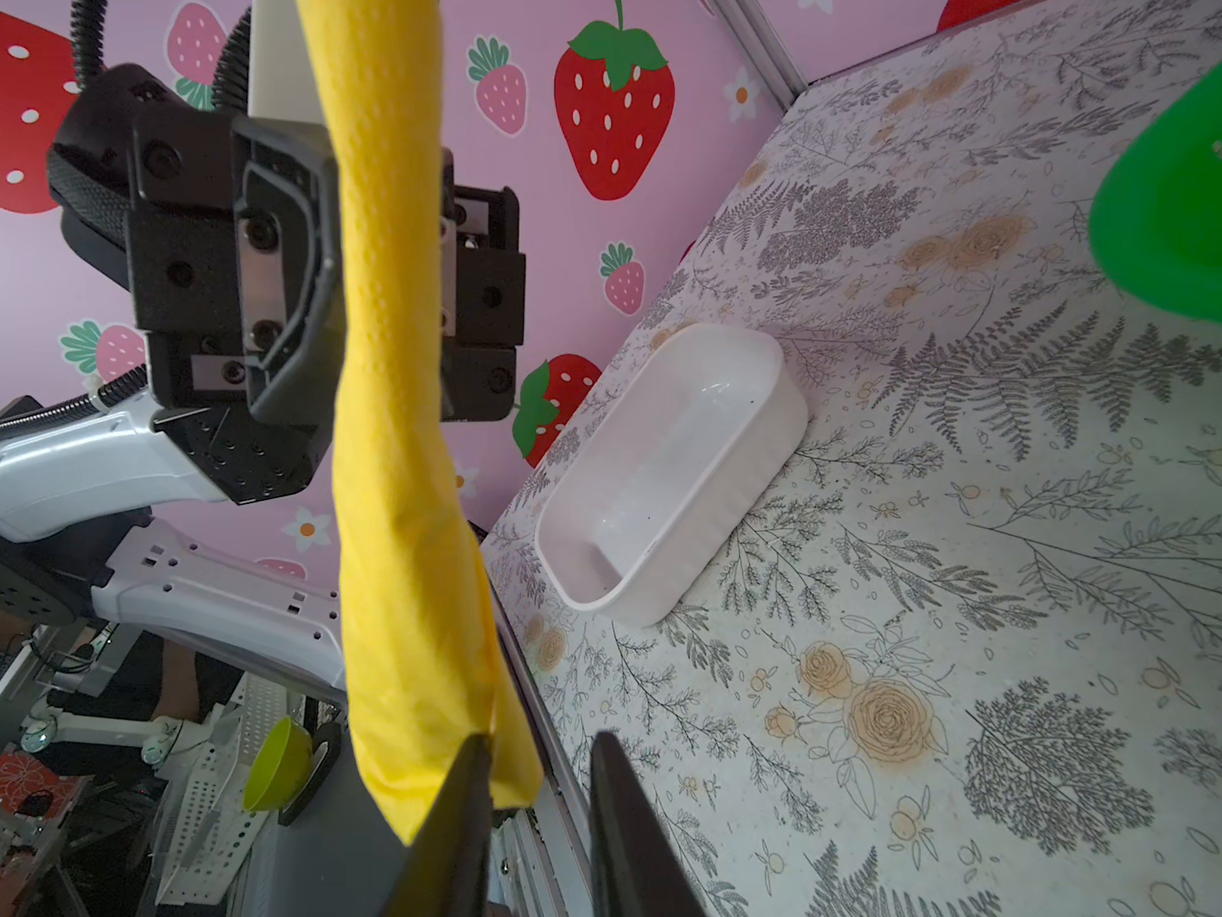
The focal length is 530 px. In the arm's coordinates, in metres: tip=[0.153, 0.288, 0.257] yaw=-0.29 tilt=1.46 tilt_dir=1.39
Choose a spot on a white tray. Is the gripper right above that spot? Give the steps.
White tray: at (704, 426)
Where the gripper would land: below the picture
Gap right in the picture ≈ -0.008 m
Gap up in the picture ≈ 0.367 m
Picture right, in the arm's axes = (cos(yaw), sin(yaw)) = (cos(-0.29), sin(-0.29)) = (0.958, -0.286)
Picture up, in the arm's axes = (-sin(yaw), cos(yaw)) = (0.286, 0.958)
Move = gap right × picture right + gap up × picture up = -0.008 × (0.958, -0.286) + 0.367 × (0.286, 0.958) = (0.097, 0.354) m
Target = tip + move = (0.153, 0.288) + (0.097, 0.354) = (0.250, 0.642) m
Distance to move = √(0.097² + 0.354²) = 0.367 m
Lined up (within 0.02 m)? 0.367 ≥ 0.02, so no
